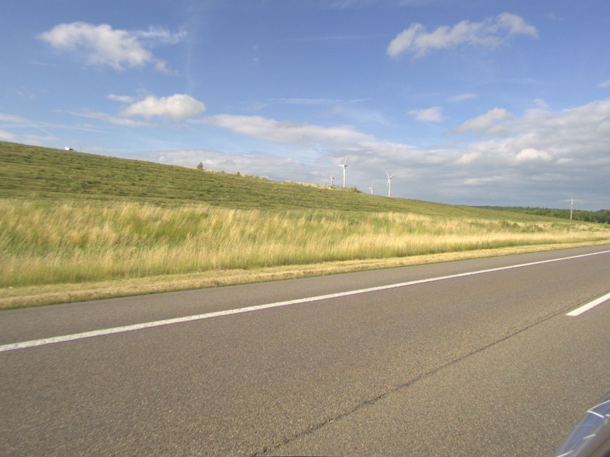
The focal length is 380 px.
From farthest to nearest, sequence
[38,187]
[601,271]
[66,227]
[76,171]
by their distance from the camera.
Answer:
[76,171] → [38,187] → [66,227] → [601,271]

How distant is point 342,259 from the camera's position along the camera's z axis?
17136 mm

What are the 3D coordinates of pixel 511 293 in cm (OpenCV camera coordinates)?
(463, 140, 865)

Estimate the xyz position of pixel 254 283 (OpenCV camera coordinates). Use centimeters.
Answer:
(-134, 140, 997)

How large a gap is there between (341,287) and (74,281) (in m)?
7.23

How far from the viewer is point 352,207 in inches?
2312

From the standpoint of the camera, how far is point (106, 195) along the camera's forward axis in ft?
106

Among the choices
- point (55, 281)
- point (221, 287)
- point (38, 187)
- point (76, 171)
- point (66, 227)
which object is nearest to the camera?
point (221, 287)

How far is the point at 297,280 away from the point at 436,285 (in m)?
3.68

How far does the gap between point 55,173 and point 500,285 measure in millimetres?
41826

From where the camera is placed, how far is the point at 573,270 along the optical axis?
13.3 metres

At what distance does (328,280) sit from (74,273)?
7084 millimetres

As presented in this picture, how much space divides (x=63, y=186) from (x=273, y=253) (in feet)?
86.4

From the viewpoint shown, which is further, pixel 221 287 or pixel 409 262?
pixel 409 262

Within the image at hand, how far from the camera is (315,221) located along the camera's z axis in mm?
30984

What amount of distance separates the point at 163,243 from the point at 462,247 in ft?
60.1

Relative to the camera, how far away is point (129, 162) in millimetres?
64649

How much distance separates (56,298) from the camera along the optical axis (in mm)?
7479

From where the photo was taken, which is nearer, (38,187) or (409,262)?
(409,262)

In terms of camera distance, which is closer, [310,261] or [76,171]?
[310,261]

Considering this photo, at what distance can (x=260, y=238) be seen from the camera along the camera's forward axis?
69.3 ft

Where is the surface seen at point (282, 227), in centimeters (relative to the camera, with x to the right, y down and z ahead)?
(-161, -3, 2671)

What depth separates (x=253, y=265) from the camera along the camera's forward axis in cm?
1408
